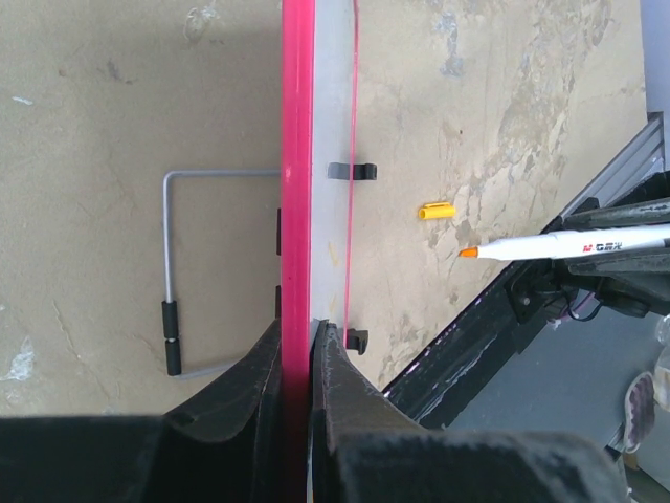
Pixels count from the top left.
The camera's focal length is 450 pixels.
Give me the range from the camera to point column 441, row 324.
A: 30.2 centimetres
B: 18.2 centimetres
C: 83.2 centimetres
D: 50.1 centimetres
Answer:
D
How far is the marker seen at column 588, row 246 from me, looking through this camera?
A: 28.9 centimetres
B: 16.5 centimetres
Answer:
B
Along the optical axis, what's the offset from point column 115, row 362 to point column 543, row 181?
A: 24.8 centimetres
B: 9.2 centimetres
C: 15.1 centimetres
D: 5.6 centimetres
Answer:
A
